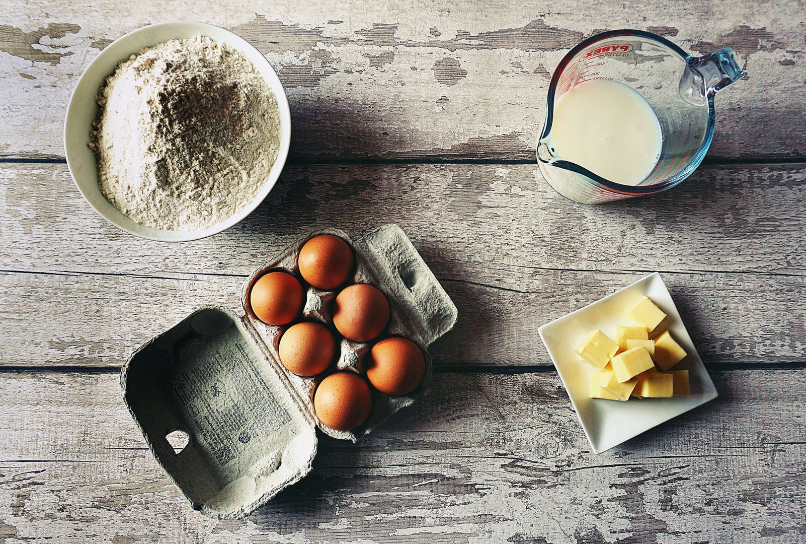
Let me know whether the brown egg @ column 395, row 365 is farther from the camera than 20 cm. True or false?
True
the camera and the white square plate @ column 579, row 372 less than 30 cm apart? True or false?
False
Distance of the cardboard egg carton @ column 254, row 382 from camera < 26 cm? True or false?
False
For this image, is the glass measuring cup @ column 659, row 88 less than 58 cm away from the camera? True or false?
True
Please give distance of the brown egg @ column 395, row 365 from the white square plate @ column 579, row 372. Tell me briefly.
roughly 15.6 cm
